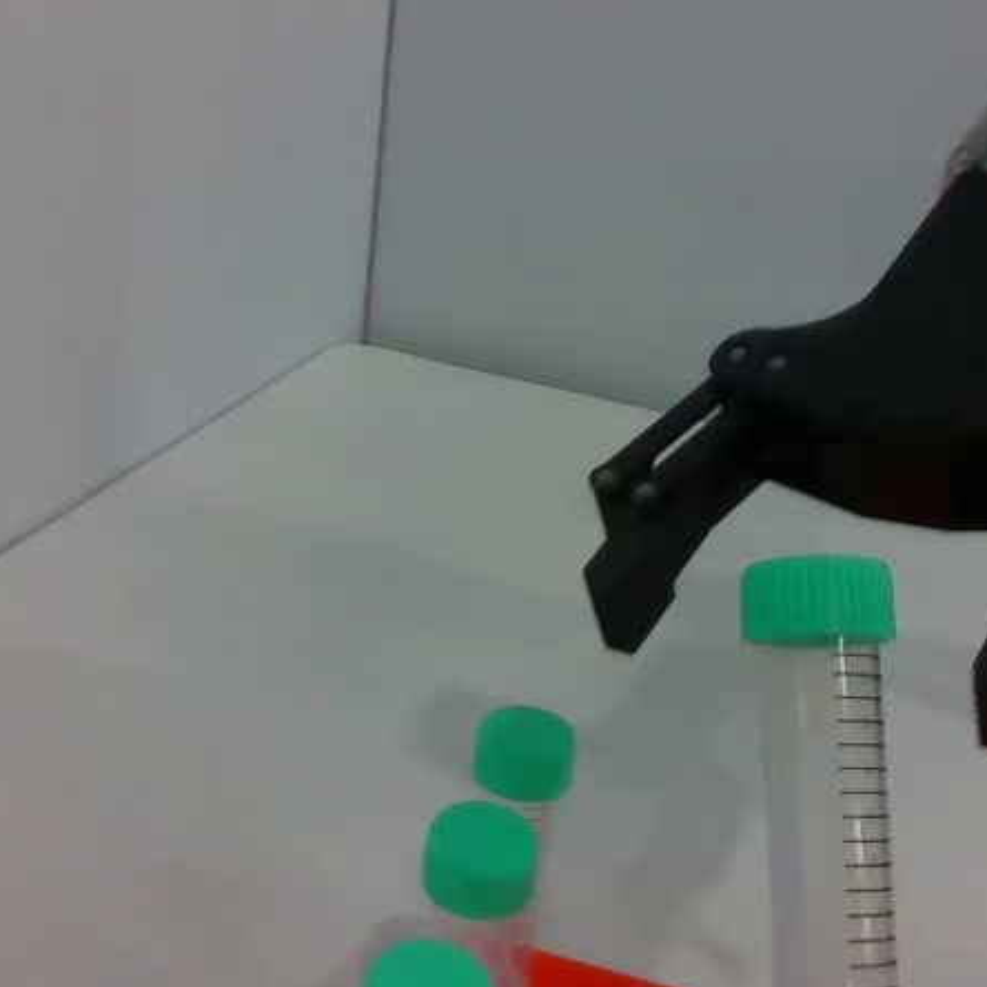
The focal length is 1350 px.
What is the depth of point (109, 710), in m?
0.460
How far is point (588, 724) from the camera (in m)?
0.497
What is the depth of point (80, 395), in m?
0.566
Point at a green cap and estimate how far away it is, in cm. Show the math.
Pixel: (482, 848)
Edges: (475, 919), (488, 804)
Size in pixels = √((488 − 475)² + (919 − 804)²) = 116 px
Physical size ≈ 2.1 cm
Depth = focal length × physical size ÷ size in pixels = 1350 × 2.1 ÷ 116 = 24.4 cm
